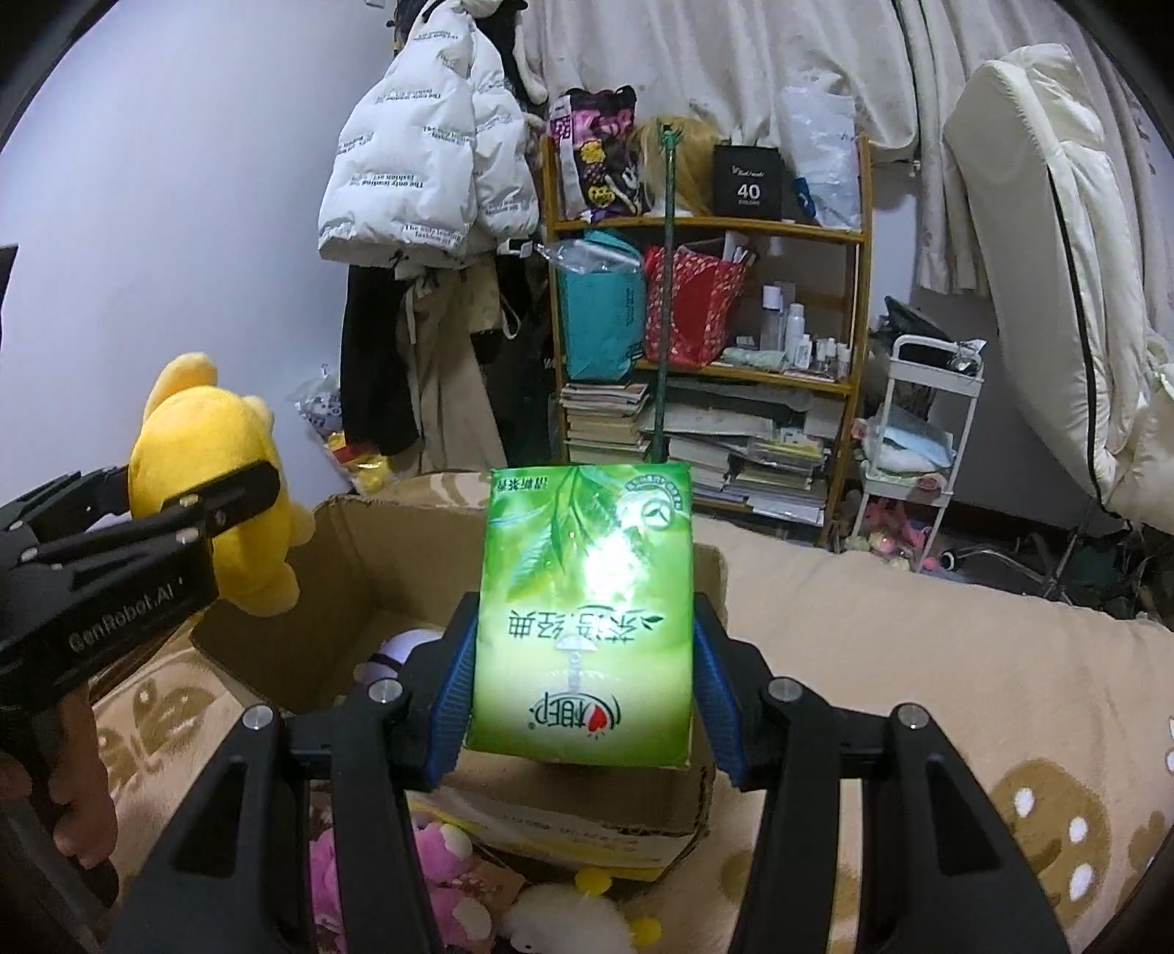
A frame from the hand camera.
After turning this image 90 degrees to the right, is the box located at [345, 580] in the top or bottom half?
Top

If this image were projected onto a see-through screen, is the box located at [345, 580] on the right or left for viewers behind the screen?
Right

